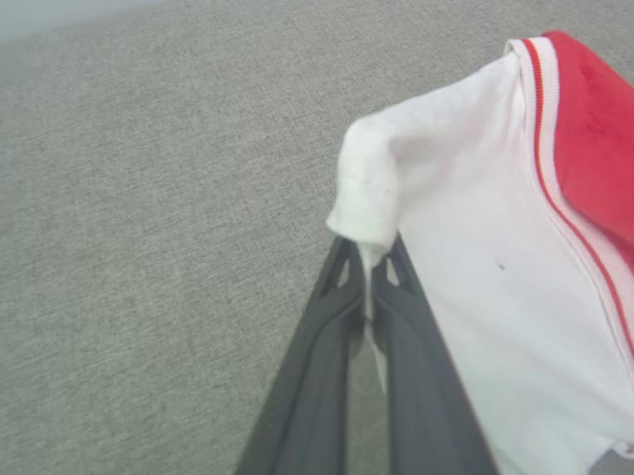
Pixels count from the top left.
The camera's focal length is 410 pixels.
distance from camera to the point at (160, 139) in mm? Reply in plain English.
The estimated depth of the point at (160, 139) from the camera is 215 mm.
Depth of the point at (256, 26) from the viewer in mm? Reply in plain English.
The camera is separated from the point at (256, 26) by 259 mm.
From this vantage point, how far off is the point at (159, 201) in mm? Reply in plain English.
From where the picture was taken, the point at (159, 201) is about 198 mm away.
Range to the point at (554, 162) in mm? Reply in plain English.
In camera coordinates, the point at (554, 162) has a depth of 154 mm.
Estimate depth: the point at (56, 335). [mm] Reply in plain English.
Looking through the camera, the point at (56, 335) is about 173 mm away.
